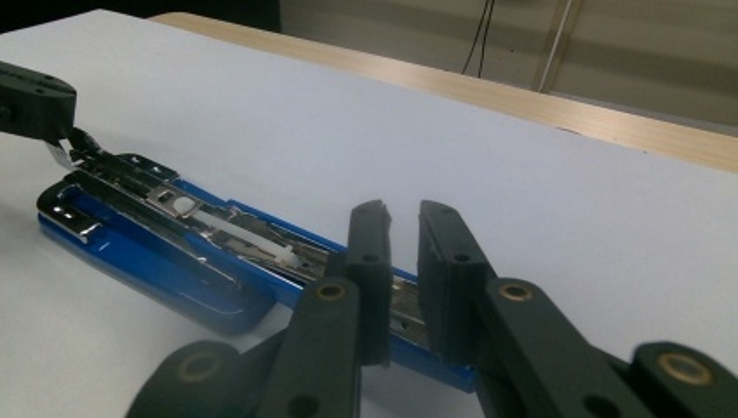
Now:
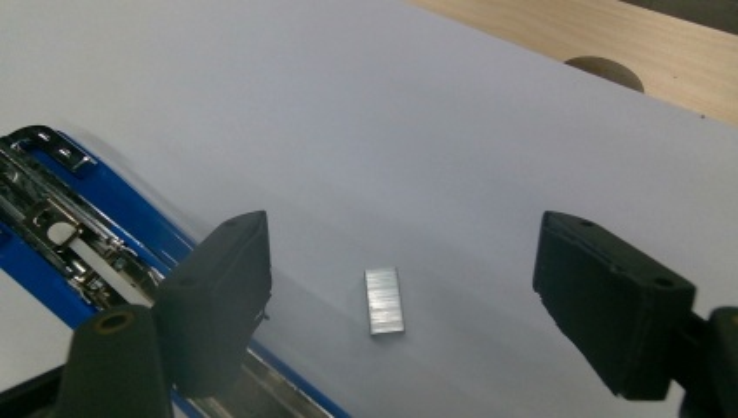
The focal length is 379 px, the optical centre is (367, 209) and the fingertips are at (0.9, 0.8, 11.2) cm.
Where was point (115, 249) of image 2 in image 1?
[237, 214]
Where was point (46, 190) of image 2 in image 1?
[160, 180]
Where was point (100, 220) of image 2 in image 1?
[209, 201]
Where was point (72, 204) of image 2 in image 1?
[186, 190]
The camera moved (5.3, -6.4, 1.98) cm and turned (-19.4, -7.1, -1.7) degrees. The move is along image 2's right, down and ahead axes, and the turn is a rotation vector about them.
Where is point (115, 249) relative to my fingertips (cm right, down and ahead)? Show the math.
Same point in image 1: (237, 214)
Lens distortion: small
Without the rotation = (237, 214) rotated by (19.4, 7.1, 1.7) degrees = (284, 80)
Parallax in x = 284 - 115 = 169 px
Pixels from centre = 284 - 367 = -83 px
Depth = (focal length * move right - pixels from centre * move ahead) / parallax = (379 * 5.3 - (-83) * 1.98) / 169 = (2008.7 - (-164.34)) / 169 = 2173.04 / 169 = 12.9 cm
Right of the camera = (x - centre x) * depth / focal length = (115 - 367) * 12.9 / 379 = -8.6 cm
Down from the camera = (y - centre y) * depth / focal length = (249 - 209) * 12.9 / 379 = 1.4 cm
From the fingertips = (right, down, depth) - fingertips = (-8.6, 1.4, 12.9) - (0.9, 0.8, 11.2) = (-9.5, 0.6, 1.7) cm
If I closed now, would that point be between the fingertips? no
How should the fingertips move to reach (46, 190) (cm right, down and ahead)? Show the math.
Same point in image 1: (160, 180)
Lens distortion: small
Without the rotation = (160, 180) rotated by (19.4, 7.1, 1.7) degrees = (205, 42)
Parallax in x = 205 - 46 = 159 px
Pixels from centre = 205 - 367 = -162 px
Depth = (focal length * move right - pixels from centre * move ahead) / parallax = (379 * 5.3 - (-162) * 1.98) / 159 = (2008.7 - (-320.76)) / 159 = 2329.46 / 159 = 14.7 cm
Right of the camera ~ -12.6 cm
Down from the camera ~ -0.8 cm
From the fingertips = (right, down, depth) - fingertips = (-12.6, -0.8, 14.7) - (0.9, 0.8, 11.2) = (-13.5, -1.6, 3.5) cm
If I closed now, would that point be between the fingertips? no
